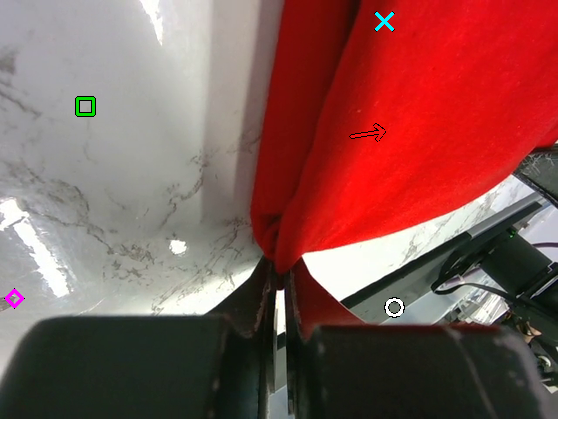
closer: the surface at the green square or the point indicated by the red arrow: surface at the green square
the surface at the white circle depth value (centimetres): 40
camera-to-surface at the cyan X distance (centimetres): 8
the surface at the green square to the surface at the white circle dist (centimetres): 39
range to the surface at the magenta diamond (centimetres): 9
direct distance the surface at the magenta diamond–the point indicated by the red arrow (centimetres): 12
